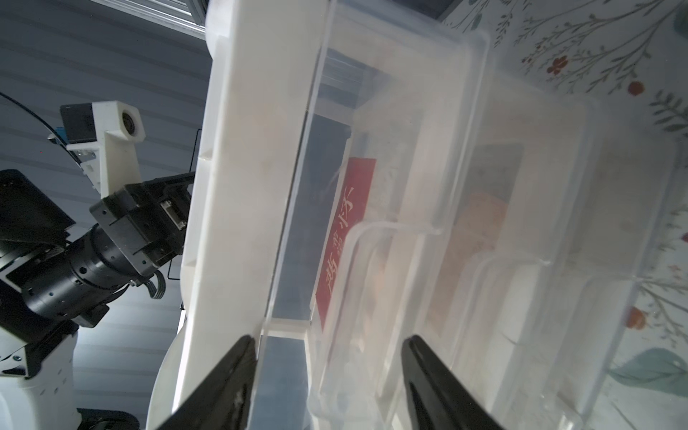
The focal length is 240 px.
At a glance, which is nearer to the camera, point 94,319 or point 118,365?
point 94,319

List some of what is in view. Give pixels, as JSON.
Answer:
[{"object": "handle lip", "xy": [391, 225]}, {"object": "top drawer", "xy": [402, 74]}]

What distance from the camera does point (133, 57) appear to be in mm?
566

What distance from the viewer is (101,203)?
0.605 feet

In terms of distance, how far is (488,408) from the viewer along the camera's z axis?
131 millimetres

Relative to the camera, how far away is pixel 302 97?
88 millimetres

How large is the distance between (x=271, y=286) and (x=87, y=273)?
210 millimetres

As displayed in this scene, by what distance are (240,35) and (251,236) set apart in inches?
2.56

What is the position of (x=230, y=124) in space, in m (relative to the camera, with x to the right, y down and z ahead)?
(-0.037, -0.029, 0.086)

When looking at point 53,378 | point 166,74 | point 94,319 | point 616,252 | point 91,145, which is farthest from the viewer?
point 166,74

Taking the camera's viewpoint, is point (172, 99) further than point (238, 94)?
Yes

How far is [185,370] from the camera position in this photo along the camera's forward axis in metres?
0.097

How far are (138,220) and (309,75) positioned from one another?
0.189 metres

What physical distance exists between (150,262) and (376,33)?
21.7 cm

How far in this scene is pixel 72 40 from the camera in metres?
0.541

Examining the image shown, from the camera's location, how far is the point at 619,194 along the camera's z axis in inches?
5.79

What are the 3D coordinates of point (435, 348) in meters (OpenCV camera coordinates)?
(0.064, 0.080, 0.150)

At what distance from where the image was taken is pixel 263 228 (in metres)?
0.093
